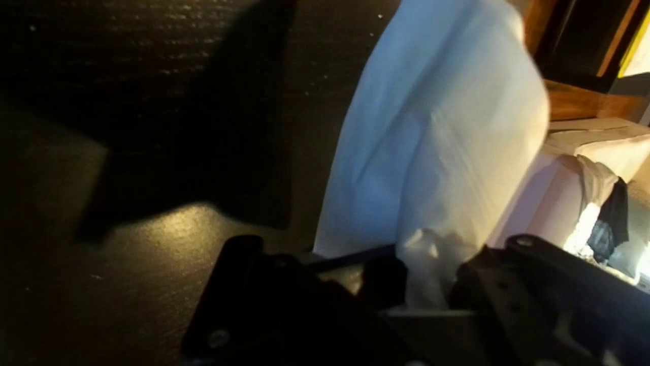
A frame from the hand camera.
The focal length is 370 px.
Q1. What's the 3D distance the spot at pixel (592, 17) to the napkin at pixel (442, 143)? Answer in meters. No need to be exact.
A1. around 2.18m

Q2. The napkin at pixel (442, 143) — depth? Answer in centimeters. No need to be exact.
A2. around 11cm

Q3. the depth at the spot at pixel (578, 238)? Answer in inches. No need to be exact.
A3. around 61in

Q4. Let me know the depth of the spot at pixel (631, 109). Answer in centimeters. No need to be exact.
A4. around 366cm

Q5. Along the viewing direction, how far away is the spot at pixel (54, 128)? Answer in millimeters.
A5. around 132mm

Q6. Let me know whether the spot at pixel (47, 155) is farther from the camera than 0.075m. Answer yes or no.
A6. yes

